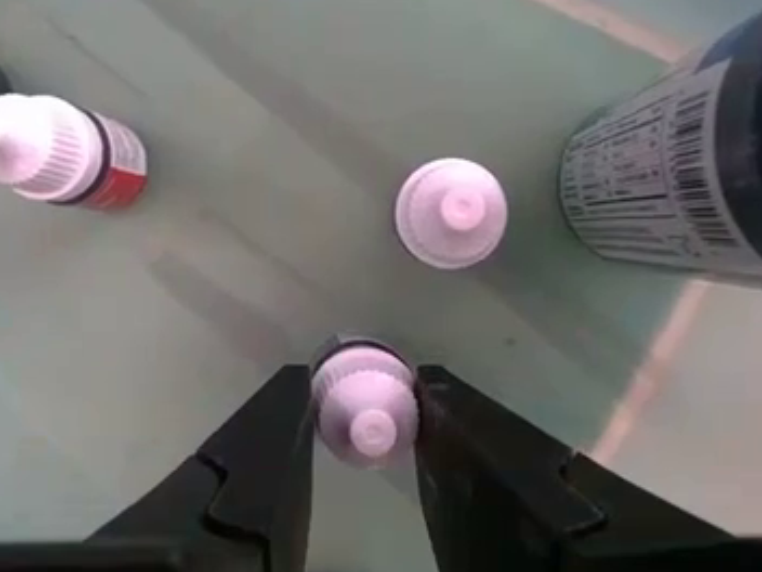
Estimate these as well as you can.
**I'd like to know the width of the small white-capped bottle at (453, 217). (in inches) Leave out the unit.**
0.7

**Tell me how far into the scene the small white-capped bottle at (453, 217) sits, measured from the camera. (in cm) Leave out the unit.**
10.2

